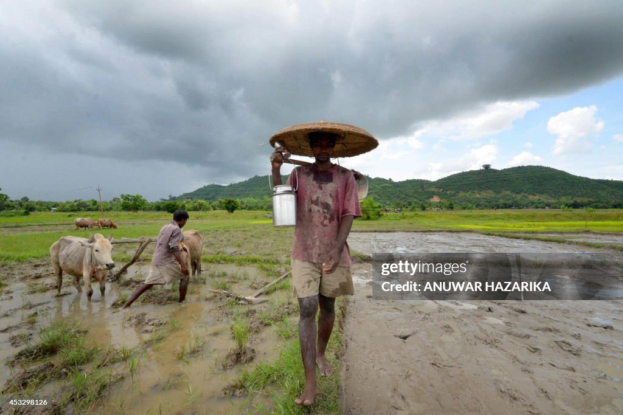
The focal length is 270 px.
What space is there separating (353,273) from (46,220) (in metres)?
41.1

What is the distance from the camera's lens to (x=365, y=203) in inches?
1526

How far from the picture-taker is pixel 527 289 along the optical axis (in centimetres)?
605

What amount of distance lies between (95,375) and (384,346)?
3071 mm

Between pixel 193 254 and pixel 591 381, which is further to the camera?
pixel 193 254

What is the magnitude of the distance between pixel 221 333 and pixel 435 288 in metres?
4.62

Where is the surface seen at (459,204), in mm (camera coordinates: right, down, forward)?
(42627, -879, 79000)

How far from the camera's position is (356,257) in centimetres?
962

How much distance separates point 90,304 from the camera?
5070 mm

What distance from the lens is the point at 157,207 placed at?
66.5 m

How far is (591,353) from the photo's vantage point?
10.3 ft

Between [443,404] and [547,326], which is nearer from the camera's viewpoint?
[443,404]

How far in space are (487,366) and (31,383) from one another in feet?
14.6

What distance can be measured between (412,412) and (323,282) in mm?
1236

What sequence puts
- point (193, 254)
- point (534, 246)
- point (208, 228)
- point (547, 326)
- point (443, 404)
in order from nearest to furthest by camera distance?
point (443, 404)
point (547, 326)
point (193, 254)
point (534, 246)
point (208, 228)

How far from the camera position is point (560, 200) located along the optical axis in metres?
76.2

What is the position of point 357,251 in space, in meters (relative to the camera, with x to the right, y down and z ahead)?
(1.85, 1.76, 10.99)

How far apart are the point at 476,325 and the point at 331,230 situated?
3.06 m

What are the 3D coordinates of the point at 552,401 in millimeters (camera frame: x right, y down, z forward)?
(2021, 1635, 2297)

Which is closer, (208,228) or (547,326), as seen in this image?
(547,326)

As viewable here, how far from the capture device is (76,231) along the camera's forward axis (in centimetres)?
1928

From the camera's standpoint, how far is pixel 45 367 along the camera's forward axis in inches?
111

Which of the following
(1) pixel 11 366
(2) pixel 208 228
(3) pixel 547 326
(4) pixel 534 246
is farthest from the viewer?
(2) pixel 208 228
